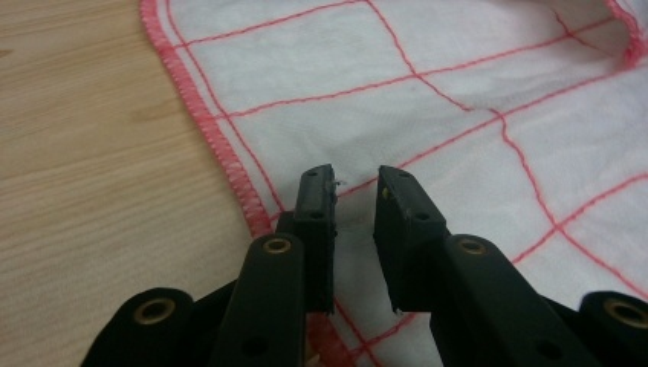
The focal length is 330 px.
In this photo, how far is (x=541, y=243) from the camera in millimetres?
116

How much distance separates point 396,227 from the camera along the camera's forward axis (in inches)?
3.12

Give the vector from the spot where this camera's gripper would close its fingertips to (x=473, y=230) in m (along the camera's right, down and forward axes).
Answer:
(0.042, 0.009, 0.001)

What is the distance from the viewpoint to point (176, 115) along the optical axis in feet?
0.420

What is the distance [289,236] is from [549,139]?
0.410ft

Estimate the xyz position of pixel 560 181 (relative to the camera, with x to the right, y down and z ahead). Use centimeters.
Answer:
(9.3, -0.1, 12.9)

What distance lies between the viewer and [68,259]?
0.327ft

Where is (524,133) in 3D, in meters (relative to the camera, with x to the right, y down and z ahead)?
(0.085, -0.021, 0.139)

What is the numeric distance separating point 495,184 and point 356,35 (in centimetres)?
9.3

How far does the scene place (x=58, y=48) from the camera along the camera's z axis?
13.9cm

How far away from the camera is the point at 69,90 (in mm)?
129

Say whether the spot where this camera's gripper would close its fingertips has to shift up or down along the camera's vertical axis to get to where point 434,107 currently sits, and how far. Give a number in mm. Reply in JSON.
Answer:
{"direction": "up", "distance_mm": 40}

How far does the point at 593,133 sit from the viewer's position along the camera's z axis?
14.2 cm

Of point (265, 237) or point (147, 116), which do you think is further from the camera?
point (147, 116)

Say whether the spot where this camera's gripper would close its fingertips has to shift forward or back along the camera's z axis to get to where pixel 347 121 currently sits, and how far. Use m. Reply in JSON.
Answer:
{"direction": "forward", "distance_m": 0.020}

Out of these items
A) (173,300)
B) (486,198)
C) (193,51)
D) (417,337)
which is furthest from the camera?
(193,51)

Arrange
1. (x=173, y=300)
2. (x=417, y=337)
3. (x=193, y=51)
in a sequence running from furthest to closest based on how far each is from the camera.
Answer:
(x=193, y=51)
(x=417, y=337)
(x=173, y=300)

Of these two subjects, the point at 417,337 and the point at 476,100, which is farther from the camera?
the point at 476,100

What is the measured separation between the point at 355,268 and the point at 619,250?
0.329 ft

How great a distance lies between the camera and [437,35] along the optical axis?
0.164 metres

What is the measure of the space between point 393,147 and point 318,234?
0.067 m

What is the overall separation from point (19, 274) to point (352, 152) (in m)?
0.112

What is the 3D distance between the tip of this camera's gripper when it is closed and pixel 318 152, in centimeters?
2.6

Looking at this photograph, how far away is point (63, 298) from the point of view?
95 mm

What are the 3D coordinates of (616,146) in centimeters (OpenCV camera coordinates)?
(12.4, -1.6, 14.0)

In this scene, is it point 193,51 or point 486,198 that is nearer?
point 486,198

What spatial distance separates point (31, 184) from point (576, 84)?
226mm
